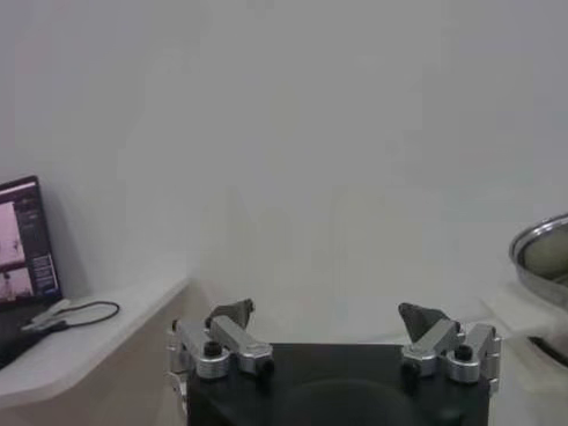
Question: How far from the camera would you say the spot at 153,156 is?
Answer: 743 millimetres

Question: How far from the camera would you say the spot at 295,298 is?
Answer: 730 millimetres

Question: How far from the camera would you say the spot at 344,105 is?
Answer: 660 millimetres

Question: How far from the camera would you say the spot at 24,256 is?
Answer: 778 millimetres

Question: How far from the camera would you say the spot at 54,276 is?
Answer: 767 millimetres

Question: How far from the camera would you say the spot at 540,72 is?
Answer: 584 millimetres

